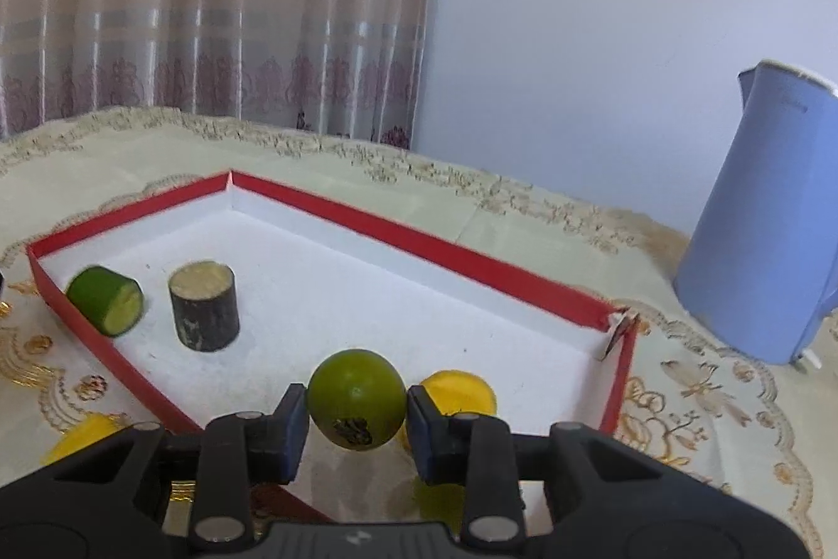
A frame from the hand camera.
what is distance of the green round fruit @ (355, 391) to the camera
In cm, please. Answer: ~13 cm
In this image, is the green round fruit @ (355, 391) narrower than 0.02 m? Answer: no
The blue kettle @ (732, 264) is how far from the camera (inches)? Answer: ~11 in
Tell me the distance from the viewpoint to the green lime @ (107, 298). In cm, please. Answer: ~21 cm
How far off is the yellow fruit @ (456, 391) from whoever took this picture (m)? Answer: ~0.19 m
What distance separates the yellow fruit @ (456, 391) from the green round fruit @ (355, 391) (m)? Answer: ~0.08 m
